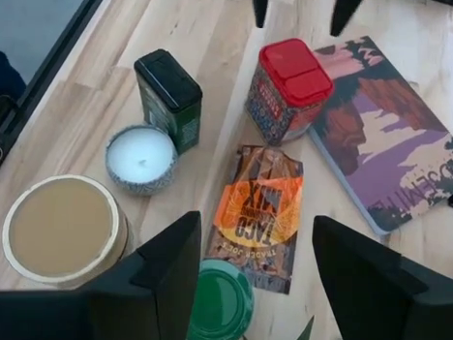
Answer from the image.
Relative to my gripper, is the green tin at [171, 94] on the left or the right?
=> left
Up or down, and how much, to bring the fingers in line with the tan-lidded jar in the wrist camera picture, in cm? Use signs: + is down.
=> +3.0
vertical gripper-frame offset to the green tin at [171, 94], in cm? Count down as positive.
=> -2.8
For alignment with the tan-lidded jar, what lateral step should the arm take, in cm? Positive means right.
=> -9.8
camera to the packet distance pls
Give it in cm.
=> 28.3
up or down in the picture so the gripper points at the packet
=> down
How far does the hand need to go straight ahead to be even with the tan-lidded jar, in cm?
=> 4.9
How far must I push the gripper forward so the fingertips line up with the green tin at [171, 94], in cm?
=> 15.0
